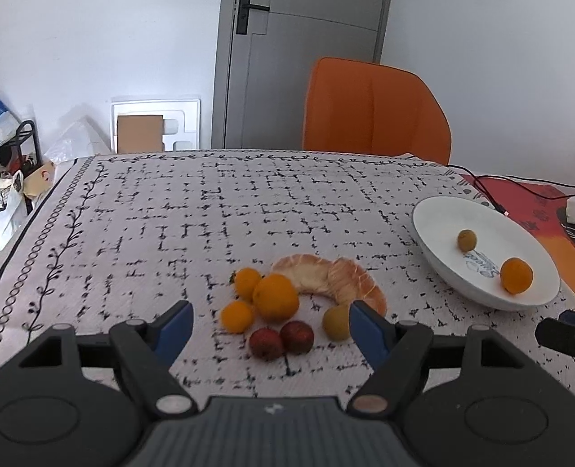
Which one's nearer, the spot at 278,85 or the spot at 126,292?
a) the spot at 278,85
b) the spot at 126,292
b) the spot at 126,292
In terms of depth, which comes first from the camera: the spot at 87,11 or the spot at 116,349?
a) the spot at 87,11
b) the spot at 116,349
b) the spot at 116,349
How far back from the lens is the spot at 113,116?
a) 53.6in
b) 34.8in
a) 53.6in
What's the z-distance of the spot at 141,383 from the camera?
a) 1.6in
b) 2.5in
b) 2.5in
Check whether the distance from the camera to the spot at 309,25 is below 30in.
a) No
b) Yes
a) No
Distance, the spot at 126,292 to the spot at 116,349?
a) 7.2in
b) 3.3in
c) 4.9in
a) 7.2in
